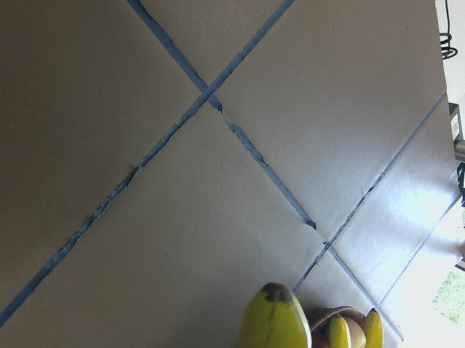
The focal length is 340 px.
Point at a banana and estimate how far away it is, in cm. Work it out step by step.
Pixel: (275, 322)
Edge pixels: (244, 315), (304, 315)
Size in the image = 304 - 244 = 60 px
Real size ≈ 2.8 cm
Depth = focal length * real size / size in the image = 340 * 2.8 / 60 = 15.9 cm
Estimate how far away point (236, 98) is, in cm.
37.8
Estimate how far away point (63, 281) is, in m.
0.33
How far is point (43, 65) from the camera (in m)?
0.26
